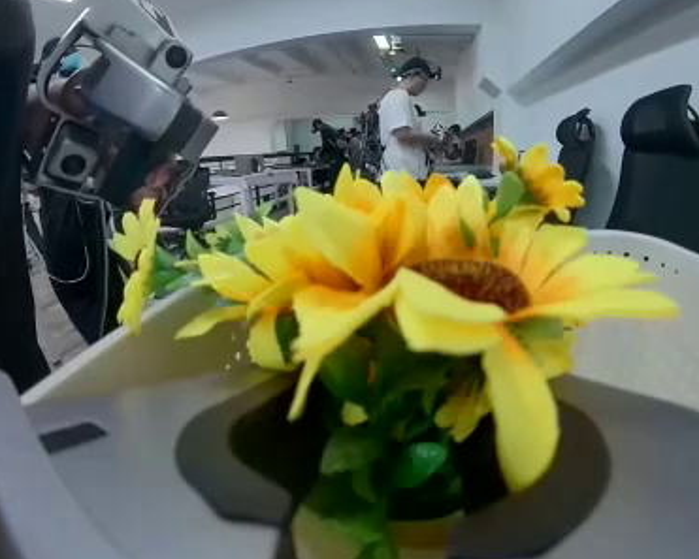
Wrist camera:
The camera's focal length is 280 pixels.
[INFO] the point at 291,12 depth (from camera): 1.95 m
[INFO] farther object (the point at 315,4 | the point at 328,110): the point at 328,110
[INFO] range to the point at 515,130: 1.93 m
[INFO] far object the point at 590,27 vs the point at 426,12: the point at 426,12
